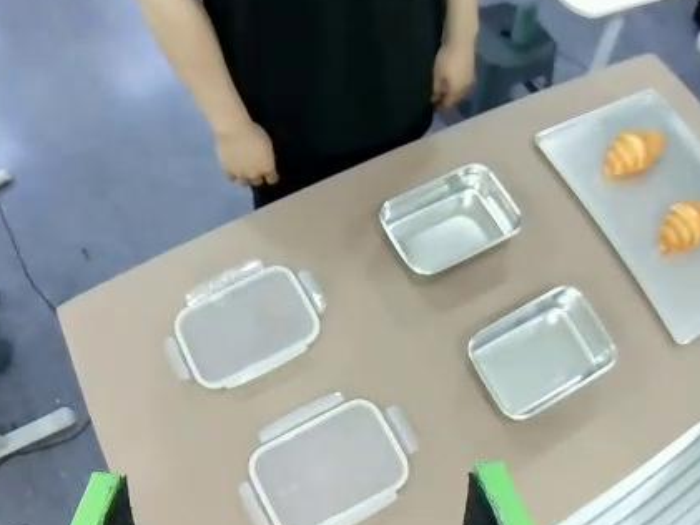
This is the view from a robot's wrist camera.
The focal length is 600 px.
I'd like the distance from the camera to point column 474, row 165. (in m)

0.872 meters

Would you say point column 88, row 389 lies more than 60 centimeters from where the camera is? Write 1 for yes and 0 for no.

1

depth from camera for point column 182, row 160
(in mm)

2045 millimeters

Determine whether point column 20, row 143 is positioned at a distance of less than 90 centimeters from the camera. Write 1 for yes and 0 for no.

0

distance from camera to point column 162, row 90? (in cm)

220.1 centimeters

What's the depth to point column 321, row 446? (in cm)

75.2 centimeters

